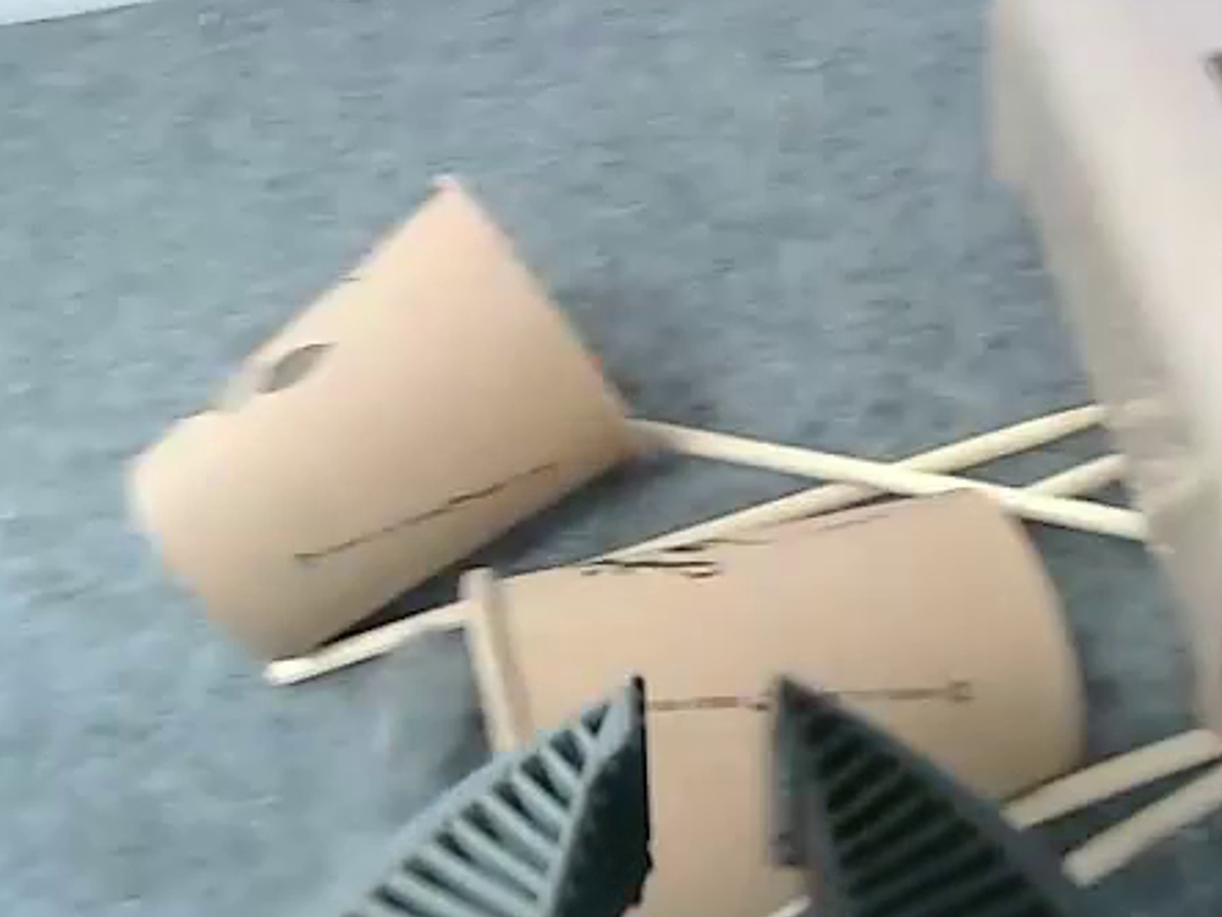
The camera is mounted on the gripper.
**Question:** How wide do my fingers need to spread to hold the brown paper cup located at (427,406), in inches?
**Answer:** About 2.3 in.

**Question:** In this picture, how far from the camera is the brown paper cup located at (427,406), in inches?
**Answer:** About 9.6 in.

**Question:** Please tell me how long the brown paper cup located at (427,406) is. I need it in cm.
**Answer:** About 8.9 cm.

